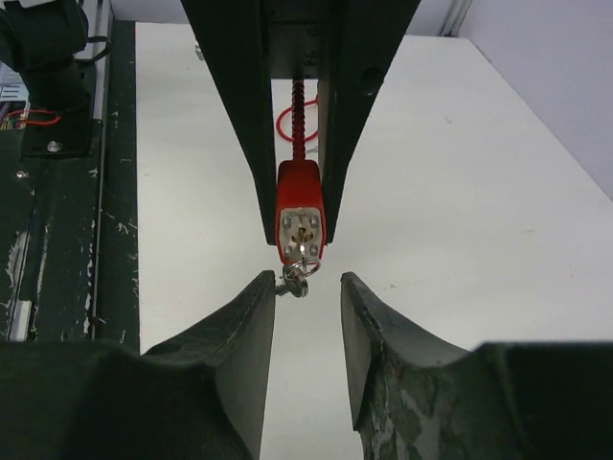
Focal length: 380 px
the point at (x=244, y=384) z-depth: 8.3 centimetres
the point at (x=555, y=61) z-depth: 65.8 centimetres
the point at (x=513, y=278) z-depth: 46.4 centimetres
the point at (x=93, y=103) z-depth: 50.8 centimetres
